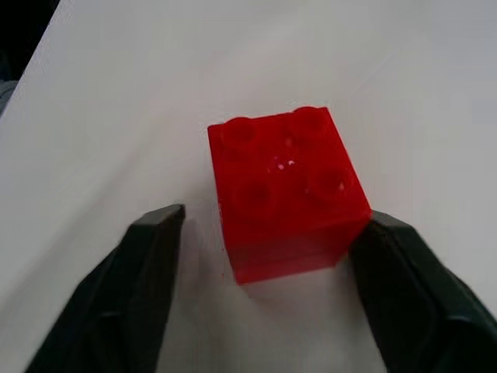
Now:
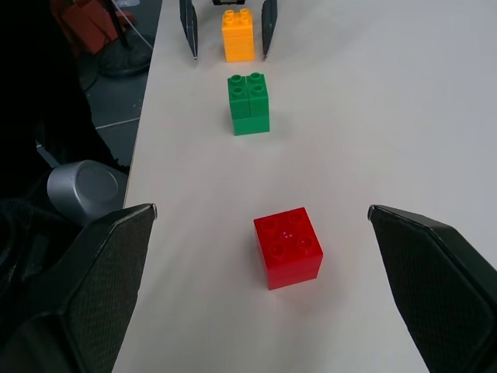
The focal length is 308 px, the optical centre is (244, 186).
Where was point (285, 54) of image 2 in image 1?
out of view
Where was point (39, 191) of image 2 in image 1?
out of view
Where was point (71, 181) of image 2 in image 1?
out of view
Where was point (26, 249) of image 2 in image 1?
out of view
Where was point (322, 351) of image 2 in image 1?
out of view
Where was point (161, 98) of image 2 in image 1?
out of view
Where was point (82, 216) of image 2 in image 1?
out of view
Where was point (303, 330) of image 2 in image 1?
out of view
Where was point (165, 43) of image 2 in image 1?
out of view
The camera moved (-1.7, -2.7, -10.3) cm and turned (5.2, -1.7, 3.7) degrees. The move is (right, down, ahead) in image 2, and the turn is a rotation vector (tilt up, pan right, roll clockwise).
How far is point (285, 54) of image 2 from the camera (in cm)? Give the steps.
Same point in image 1: out of view, so can't triangulate
Depth ≈ 32.6 cm
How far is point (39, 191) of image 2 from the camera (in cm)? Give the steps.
Same point in image 1: out of view, so can't triangulate
Depth ≈ 36.2 cm
